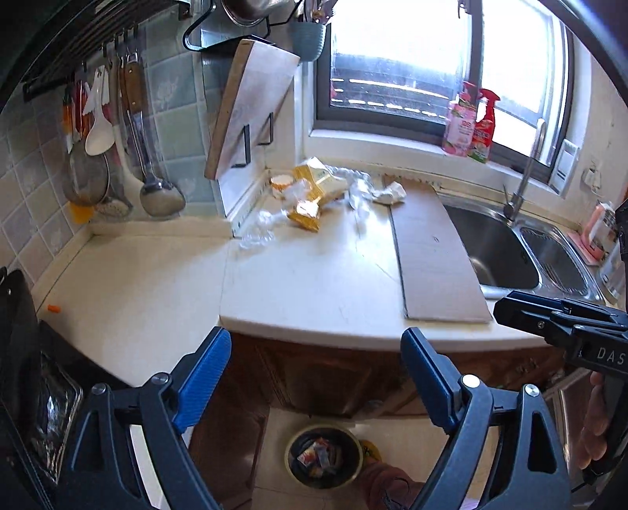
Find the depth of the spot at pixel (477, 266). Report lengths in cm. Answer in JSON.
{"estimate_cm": 67.4}
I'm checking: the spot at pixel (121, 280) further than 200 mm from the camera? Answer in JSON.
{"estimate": true}
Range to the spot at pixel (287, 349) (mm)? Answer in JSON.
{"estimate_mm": 391}
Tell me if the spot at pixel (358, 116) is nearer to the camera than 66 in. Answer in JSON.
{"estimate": true}
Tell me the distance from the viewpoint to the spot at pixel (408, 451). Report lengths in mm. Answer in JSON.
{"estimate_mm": 700}
